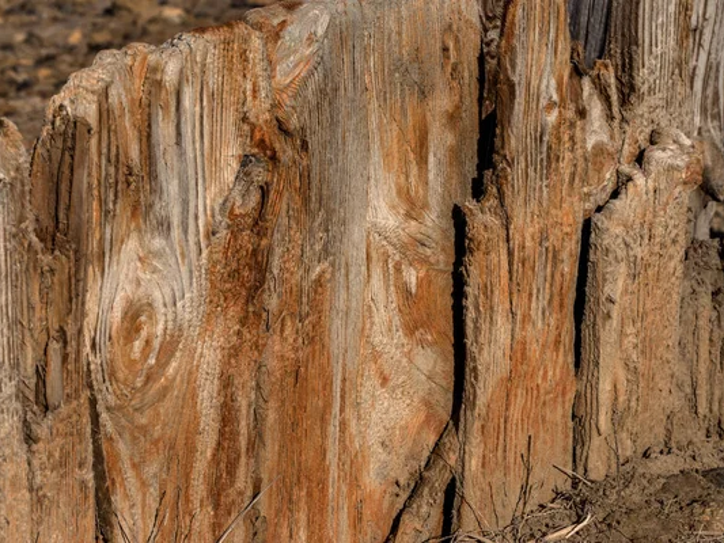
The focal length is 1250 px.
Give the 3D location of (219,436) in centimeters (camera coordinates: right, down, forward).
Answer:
(-29, 34, 254)

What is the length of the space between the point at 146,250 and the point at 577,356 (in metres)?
1.31

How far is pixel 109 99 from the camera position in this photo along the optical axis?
215 centimetres

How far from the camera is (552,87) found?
286cm

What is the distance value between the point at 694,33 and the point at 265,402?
150cm

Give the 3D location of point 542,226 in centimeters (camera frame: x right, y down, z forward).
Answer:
(43, -11, 295)

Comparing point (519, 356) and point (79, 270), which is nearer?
point (79, 270)

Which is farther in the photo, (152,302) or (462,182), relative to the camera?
(462,182)

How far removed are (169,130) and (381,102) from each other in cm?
58

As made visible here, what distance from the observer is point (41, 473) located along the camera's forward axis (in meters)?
2.20

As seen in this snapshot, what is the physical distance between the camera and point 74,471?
2.26 m

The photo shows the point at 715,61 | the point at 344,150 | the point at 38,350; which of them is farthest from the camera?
the point at 715,61

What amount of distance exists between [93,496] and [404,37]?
1.15 m

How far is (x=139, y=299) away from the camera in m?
2.31

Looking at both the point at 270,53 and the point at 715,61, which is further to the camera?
the point at 715,61

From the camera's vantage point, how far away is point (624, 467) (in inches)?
129

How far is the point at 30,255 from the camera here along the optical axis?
2102 mm

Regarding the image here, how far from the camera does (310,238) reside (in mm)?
2590

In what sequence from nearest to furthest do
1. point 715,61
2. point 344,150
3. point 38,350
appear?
1. point 38,350
2. point 344,150
3. point 715,61

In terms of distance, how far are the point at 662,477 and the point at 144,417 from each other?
151 cm

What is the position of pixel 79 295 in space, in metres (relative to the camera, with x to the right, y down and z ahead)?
(-0.49, 0.04, 2.17)

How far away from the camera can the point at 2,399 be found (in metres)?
2.14

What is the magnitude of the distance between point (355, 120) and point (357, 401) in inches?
25.8
